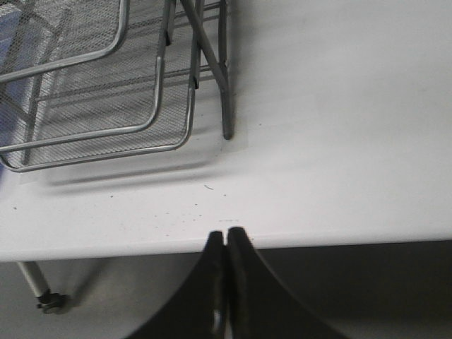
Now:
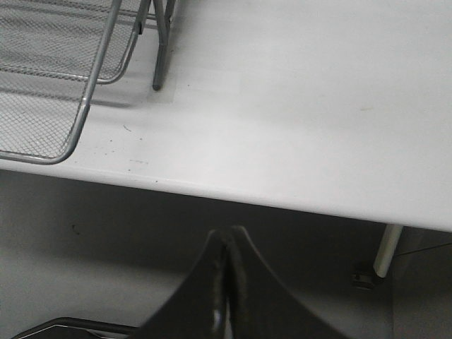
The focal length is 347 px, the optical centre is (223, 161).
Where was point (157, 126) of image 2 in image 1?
[239, 177]
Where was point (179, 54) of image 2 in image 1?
[242, 95]
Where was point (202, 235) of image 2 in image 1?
[319, 275]
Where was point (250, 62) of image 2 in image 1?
[322, 79]
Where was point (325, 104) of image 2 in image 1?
[431, 98]
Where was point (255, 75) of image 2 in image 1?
[332, 91]
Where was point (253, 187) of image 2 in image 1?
[368, 222]
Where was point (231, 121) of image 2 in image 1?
[318, 149]
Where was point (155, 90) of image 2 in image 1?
[227, 139]
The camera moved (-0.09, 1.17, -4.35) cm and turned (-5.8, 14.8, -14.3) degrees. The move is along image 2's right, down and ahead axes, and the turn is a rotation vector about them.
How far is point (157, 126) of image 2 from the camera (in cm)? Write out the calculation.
Match in image 1: (239, 177)
Lens distortion: small
Without the rotation = (239, 177) rotated by (5.8, -14.8, 14.3) degrees = (149, 134)
Shift in x = 149 − 157 = -8 px, too small to triangulate
Estimated depth ≈ 38.9 cm
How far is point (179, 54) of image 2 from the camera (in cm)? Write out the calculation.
Match in image 1: (242, 95)
Lens distortion: small
Without the rotation = (242, 95) rotated by (5.8, -14.8, 14.3) degrees = (173, 52)
Shift in x = 173 − 179 = -6 px, too small to triangulate
Estimated depth ≈ 42.4 cm
